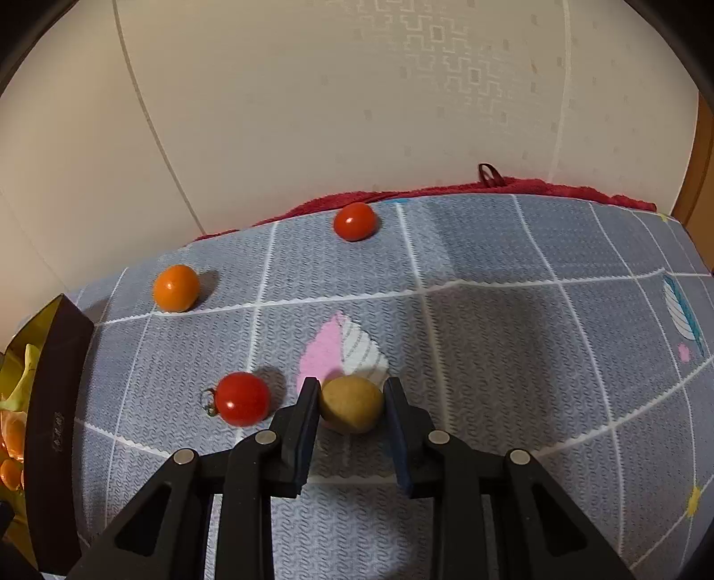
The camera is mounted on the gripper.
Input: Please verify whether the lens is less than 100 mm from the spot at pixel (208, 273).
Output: No
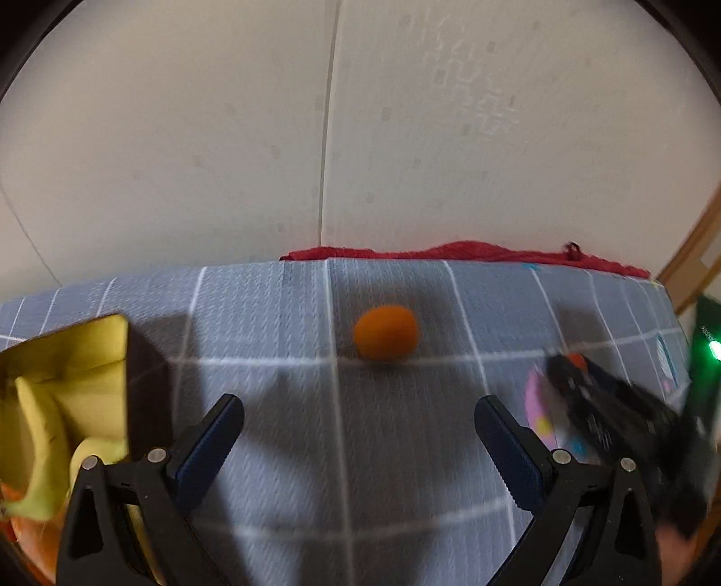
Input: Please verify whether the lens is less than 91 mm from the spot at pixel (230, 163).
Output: No
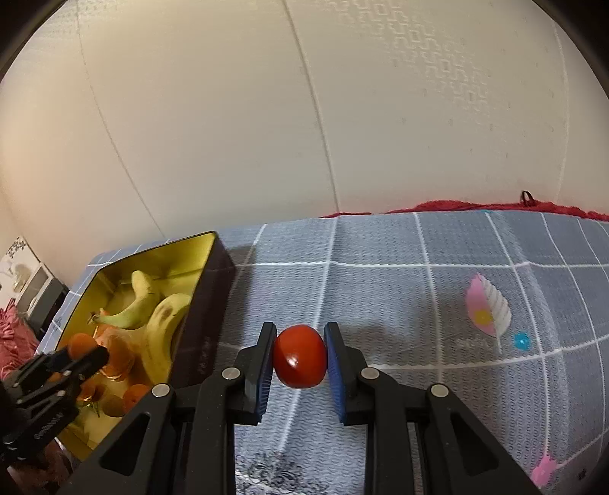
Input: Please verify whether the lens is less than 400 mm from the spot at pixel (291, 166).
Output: Yes
